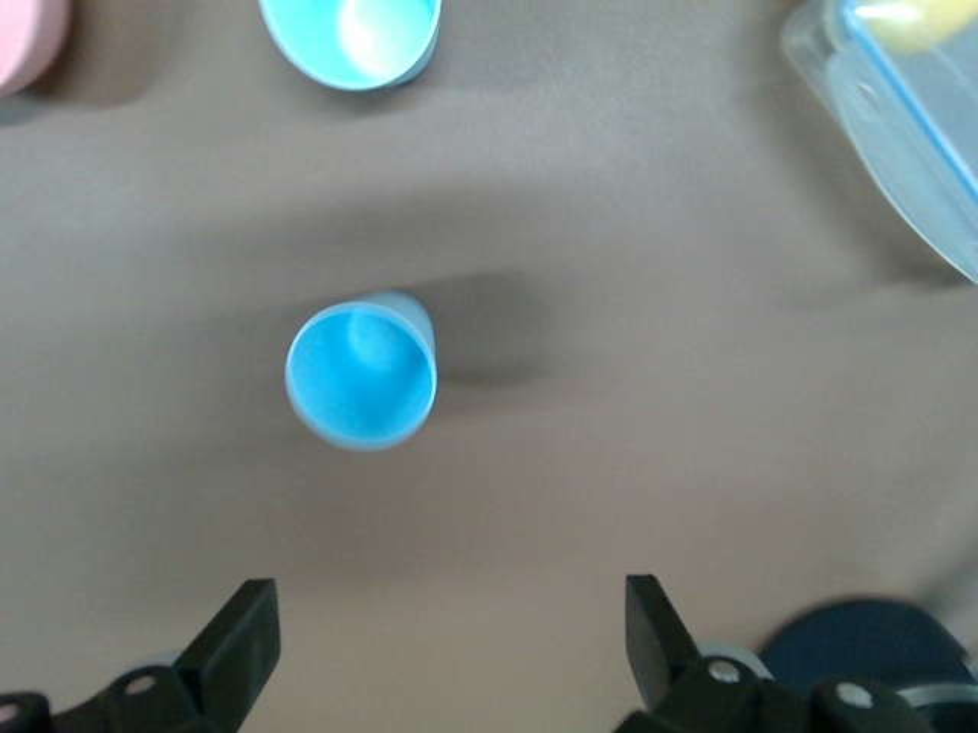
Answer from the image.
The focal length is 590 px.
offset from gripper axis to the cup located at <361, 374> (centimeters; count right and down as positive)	-7, -3
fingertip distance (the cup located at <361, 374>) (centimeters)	22
